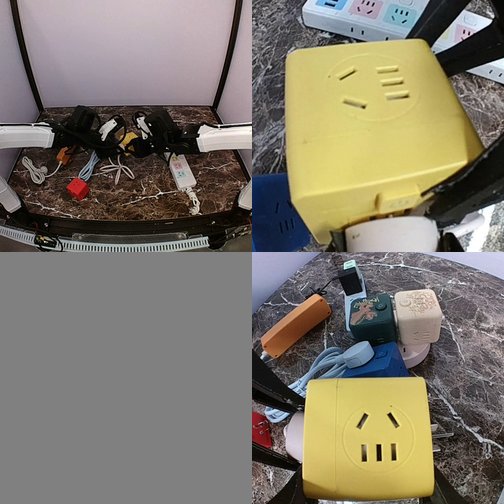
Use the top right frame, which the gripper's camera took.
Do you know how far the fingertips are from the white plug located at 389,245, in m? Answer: About 0.023 m
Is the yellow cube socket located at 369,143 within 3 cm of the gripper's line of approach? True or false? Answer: False
